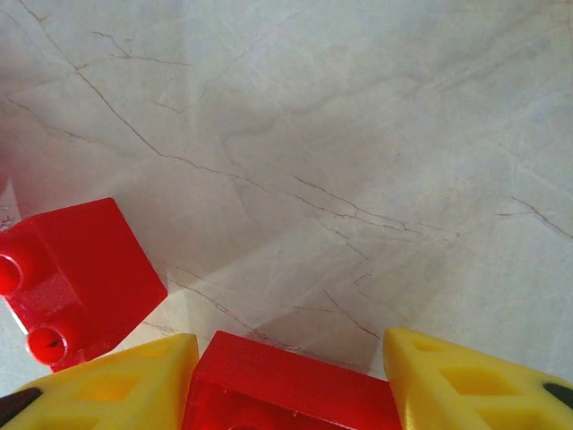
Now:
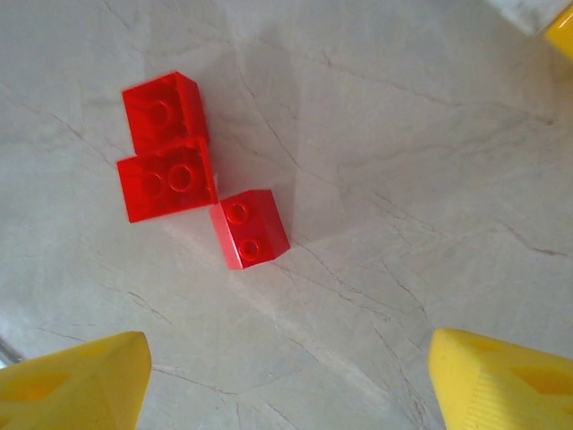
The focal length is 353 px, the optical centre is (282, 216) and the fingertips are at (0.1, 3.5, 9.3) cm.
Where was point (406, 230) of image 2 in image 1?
[360, 236]
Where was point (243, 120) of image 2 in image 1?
[32, 74]
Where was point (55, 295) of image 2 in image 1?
out of view
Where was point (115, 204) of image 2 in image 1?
out of view
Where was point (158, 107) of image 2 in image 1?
out of view
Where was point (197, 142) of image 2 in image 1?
out of view
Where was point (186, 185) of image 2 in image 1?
out of view
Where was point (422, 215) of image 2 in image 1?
[382, 206]
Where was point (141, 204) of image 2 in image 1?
out of view
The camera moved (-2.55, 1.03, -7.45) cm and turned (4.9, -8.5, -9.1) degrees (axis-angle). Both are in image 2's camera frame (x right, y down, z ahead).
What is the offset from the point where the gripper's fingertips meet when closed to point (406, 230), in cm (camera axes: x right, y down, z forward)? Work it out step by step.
Same point in image 1: (360, 236)
Lens distortion: small
Without the rotation = (360, 236) rotated by (-4.9, 8.5, 9.1) degrees = (411, 285)
Shift in y = 285 - 230 = 55 px
Pixels from centre = 285 - 216 = 69 px
Depth = (focal length · move down - pixels from centre · move ahead) / shift = (353 · 1.03 - 69 · (-7.45)) / 55 = (363.59 - (-514.05)) / 55 = 877.64 / 55 = 16.0 cm
Right of the camera = (x - centre x) · depth / focal length = (406 - 282) · 16.0 / 353 = 5.6 cm
Down from the camera = (y - centre y) · depth / focal length = (230 - 216) · 16.0 / 353 = 0.6 cm
From the fingertips = (right, down, depth) - fingertips = (5.6, 0.6, 16.0) - (0.1, 3.5, 9.3) = (5.5, -2.9, 6.7) cm
Would the fingertips close on that exact spot? no
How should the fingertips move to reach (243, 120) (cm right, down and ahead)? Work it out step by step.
Same point in image 1: (32, 74)
Lens distortion: small
Without the rotation = (32, 74) rotated by (-4.9, 8.5, 9.1) degrees = (129, 88)
Shift in x = 129 - 243 = -114 px
Pixels from centre = 129 - 282 = -153 px
Depth = (focal length · move right - pixels from centre · move ahead) / shift = (353 · (-2.55) - (-153) · (-7.45)) / (-114) = (-900.15 - 1139.85) / (-114) = -2040 / (-114) = 17.9 cm
Right of the camera = (x - centre x) · depth / focal length = (243 - 282) · 17.9 / 353 = -2.0 cm
Down from the camera = (y - centre y) · depth / focal length = (120 - 216) · 17.9 / 353 = -4.9 cm
From the fingertips = (right, down, depth) - fingertips = (-2.0, -4.9, 17.9) - (0.1, 3.5, 9.3) = (-2.1, -8.4, 8.6) cm
Would the fingertips close on that exact spot? no
